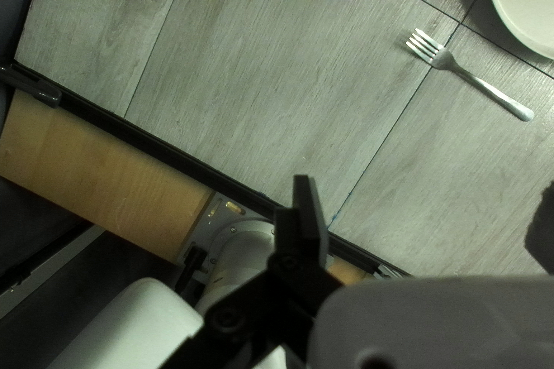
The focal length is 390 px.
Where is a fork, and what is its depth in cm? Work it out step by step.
Location: (453, 64)
Edge pixels: (410, 36), (526, 121)
Size in the image = √((526 - 410)² + (121 - 36)²) = 144 px
Actual size ≈ 17.6 cm
Depth = focal length · actual size / size in the image = 390 · 17.6 / 144 = 47.7 cm
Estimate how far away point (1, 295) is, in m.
0.588
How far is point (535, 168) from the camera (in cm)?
48.4
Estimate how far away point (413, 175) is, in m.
0.499
